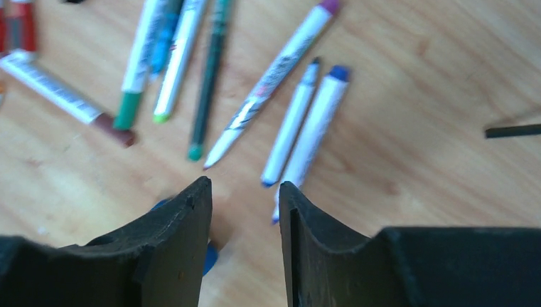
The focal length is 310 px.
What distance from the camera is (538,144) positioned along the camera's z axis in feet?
0.55

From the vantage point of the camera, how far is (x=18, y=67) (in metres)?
0.22

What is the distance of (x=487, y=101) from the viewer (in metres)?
0.17

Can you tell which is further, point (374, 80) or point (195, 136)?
point (195, 136)

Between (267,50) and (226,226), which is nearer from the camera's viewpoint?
(267,50)

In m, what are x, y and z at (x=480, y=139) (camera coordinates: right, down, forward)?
(0.115, -0.008, 0.172)

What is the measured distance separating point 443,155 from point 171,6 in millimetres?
183

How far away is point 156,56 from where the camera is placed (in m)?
0.19

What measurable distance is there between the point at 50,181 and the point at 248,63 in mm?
212

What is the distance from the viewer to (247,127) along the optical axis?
201 mm

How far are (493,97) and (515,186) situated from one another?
2.09 inches

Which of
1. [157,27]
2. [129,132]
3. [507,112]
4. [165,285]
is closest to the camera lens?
[165,285]

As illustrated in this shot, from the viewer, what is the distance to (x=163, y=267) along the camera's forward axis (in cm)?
7.5

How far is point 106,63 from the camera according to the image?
21.0 cm

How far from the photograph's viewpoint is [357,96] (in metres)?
0.18

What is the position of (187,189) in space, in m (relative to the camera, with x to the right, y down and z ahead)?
(-0.035, 0.015, 0.125)

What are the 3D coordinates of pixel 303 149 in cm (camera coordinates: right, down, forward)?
(2.0, -0.2, 18.6)

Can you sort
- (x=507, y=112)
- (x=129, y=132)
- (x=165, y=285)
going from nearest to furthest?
(x=165, y=285)
(x=507, y=112)
(x=129, y=132)

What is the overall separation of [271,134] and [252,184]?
40 mm

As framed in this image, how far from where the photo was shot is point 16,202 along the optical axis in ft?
0.92

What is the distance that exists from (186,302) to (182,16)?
15.6 centimetres

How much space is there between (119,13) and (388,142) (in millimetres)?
192

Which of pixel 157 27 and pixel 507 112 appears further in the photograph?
pixel 157 27
